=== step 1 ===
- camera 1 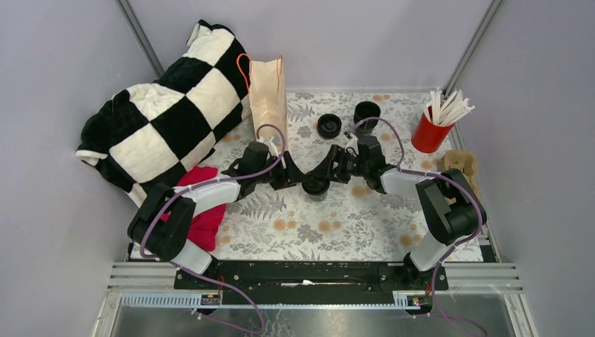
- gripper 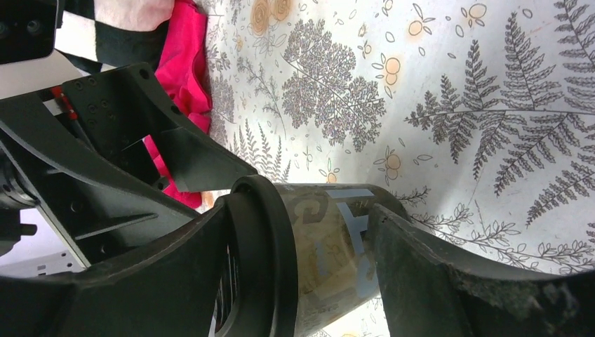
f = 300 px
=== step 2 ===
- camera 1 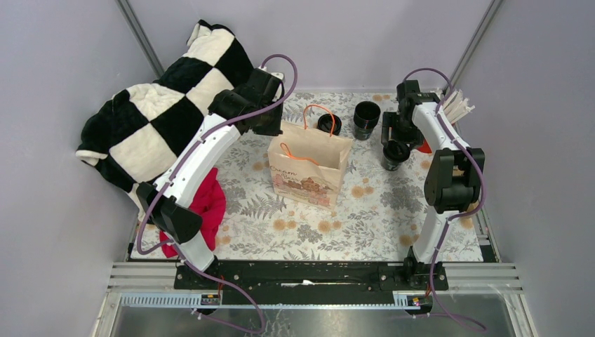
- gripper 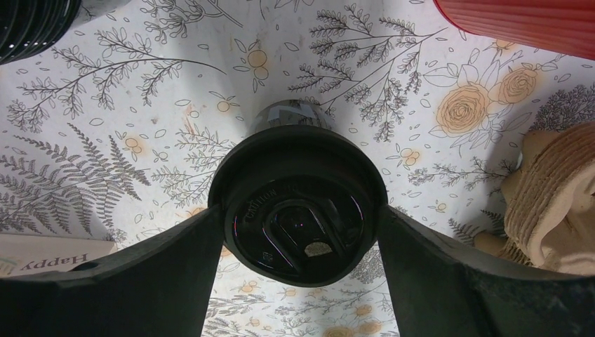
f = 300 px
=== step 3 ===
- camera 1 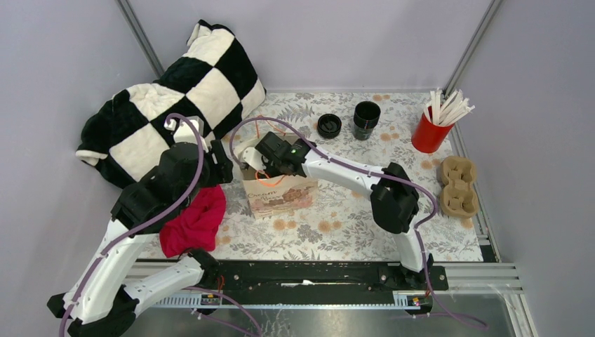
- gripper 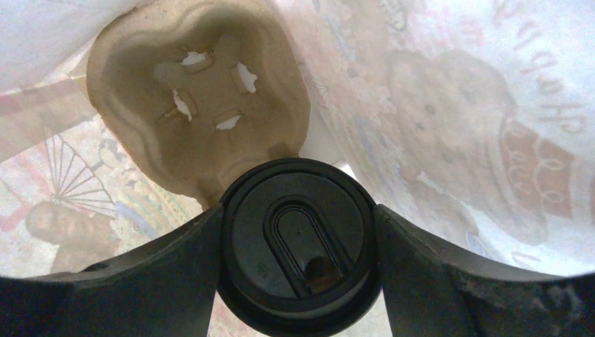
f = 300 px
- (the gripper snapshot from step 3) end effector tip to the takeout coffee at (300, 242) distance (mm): 22
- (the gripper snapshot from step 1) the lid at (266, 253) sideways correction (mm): left by 13
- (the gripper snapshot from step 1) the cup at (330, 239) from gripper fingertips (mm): 21
